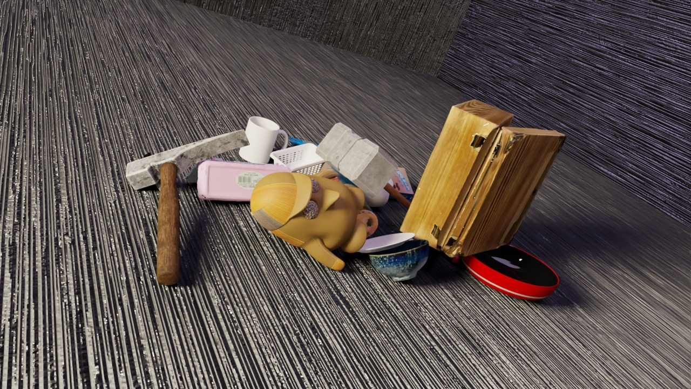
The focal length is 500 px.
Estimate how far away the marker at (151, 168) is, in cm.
94.2
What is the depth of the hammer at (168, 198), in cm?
79.9
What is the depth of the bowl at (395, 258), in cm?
92.5
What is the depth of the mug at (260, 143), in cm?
118.7
